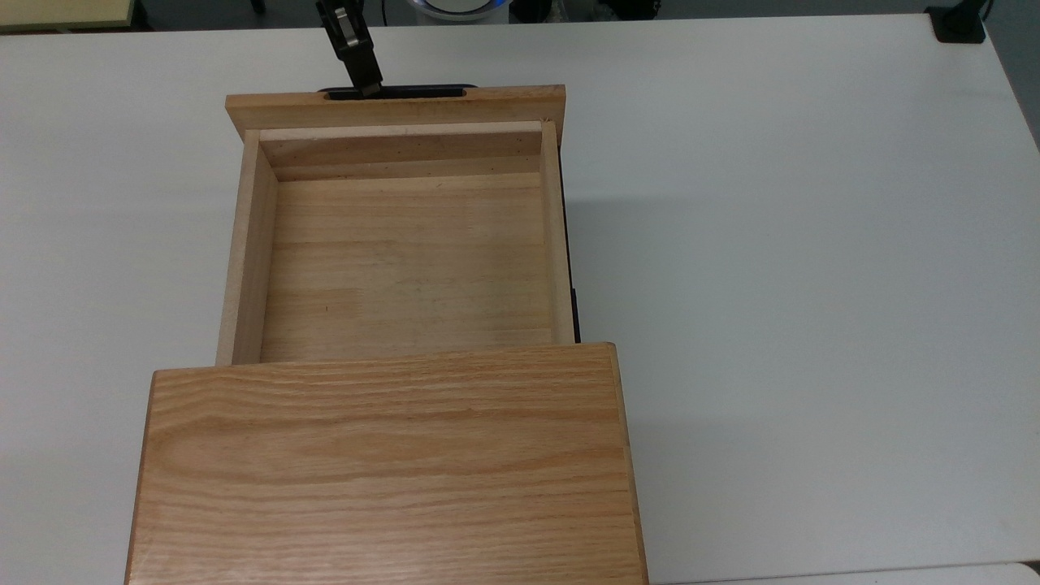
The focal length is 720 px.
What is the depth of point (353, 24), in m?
0.62
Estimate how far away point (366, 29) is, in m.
0.64
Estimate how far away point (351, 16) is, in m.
0.61
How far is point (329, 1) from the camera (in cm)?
60.1
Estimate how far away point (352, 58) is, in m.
0.61
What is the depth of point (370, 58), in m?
0.62
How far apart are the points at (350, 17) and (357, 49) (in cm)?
2.9
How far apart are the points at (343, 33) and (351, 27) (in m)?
0.02
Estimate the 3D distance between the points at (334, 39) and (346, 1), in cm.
4.4
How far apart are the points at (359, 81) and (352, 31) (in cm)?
5.1
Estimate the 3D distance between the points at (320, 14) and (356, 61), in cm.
6.8
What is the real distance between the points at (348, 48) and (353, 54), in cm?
0.7
